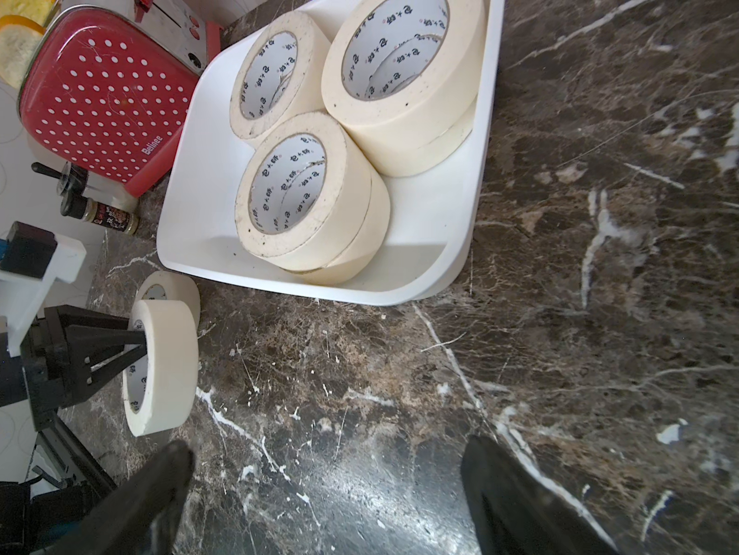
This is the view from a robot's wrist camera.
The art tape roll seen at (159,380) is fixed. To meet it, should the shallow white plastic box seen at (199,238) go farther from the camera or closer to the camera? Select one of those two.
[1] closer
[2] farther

[1] closer

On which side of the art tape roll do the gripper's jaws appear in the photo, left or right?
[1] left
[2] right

[2] right

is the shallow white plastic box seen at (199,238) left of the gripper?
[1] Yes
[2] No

[1] Yes

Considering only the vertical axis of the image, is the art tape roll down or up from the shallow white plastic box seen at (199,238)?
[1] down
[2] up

[1] down

